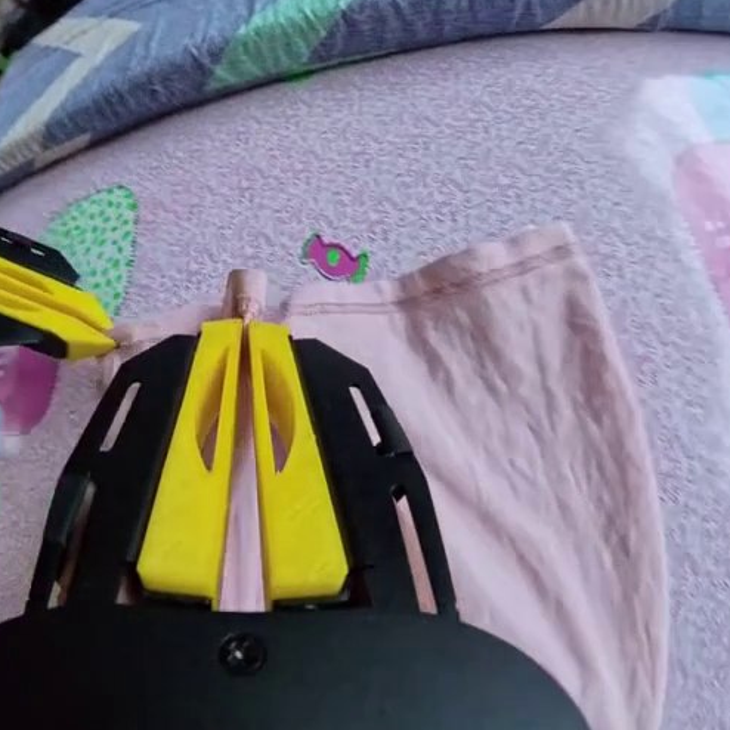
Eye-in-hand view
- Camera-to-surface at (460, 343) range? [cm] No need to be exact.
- 19 centimeters
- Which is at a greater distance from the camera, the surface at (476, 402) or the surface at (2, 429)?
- the surface at (2, 429)
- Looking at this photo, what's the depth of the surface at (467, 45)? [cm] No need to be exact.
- 25 centimeters
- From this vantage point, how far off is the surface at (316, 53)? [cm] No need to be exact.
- 24 centimeters
